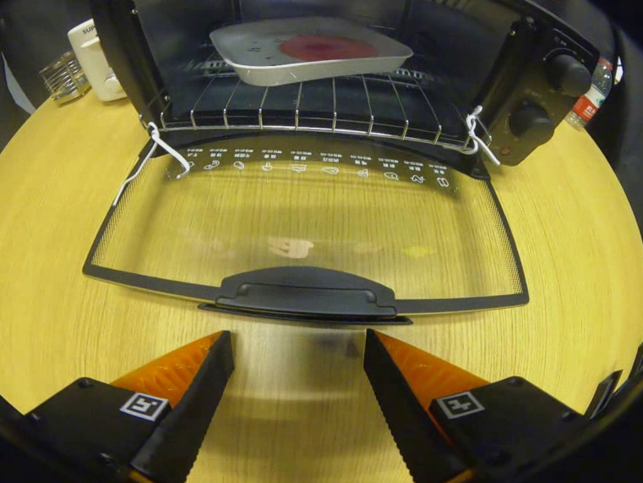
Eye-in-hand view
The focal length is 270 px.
The spot at pixel (x=302, y=214) sits 7.6in from the camera.
Measured in 3D, the distance from the spot at pixel (x=515, y=211) to the spot at pixel (x=338, y=408) is 9.2in.
The estimated distance from the spot at pixel (x=336, y=239) to the spot at pixel (x=493, y=285) is 5.0in.
Measured point to point, the spot at pixel (x=261, y=178) and the spot at pixel (x=501, y=198) are 8.5in apart.
Measured from the camera, the spot at pixel (x=501, y=198) is 8.3in away.
For the spot at pixel (x=261, y=178) versus the spot at pixel (x=338, y=408), the deeper object is the spot at pixel (x=261, y=178).
Measured from the camera, the spot at pixel (x=336, y=239) is 7.3in away.
